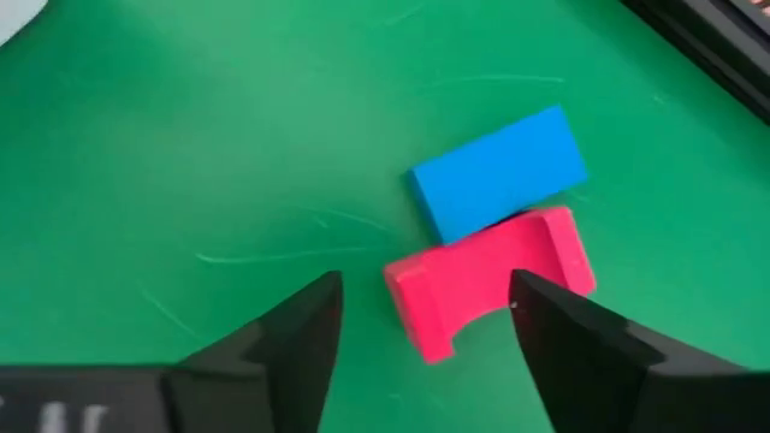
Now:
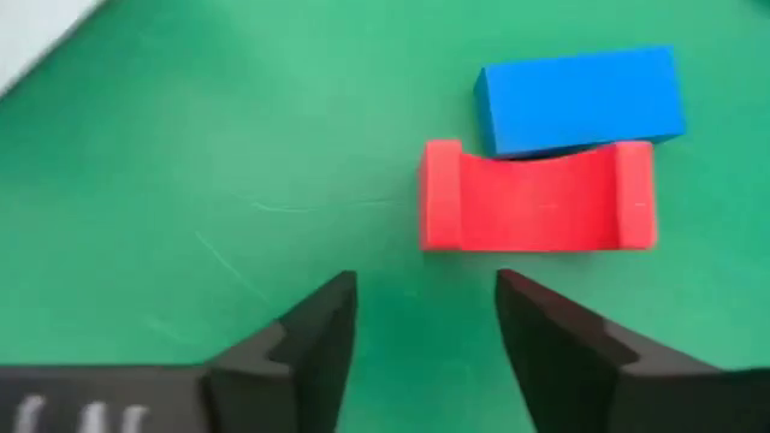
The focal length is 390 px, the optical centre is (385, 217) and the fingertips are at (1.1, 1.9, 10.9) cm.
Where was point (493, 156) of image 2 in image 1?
[443, 245]
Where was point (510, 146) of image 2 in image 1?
[455, 232]
